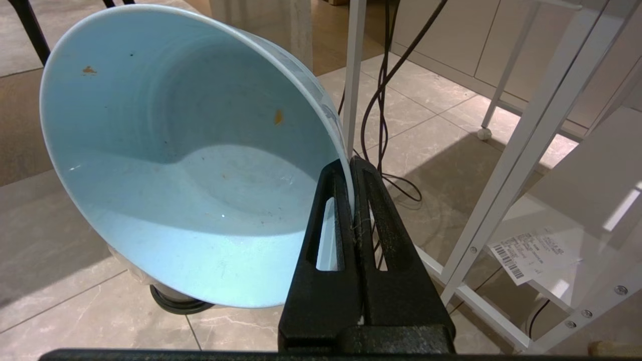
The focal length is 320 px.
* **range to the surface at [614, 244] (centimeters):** 60.0
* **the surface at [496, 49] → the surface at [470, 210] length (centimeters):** 82.4
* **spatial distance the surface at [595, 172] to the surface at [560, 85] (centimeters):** 51.7
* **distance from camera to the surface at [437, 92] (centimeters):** 157.1
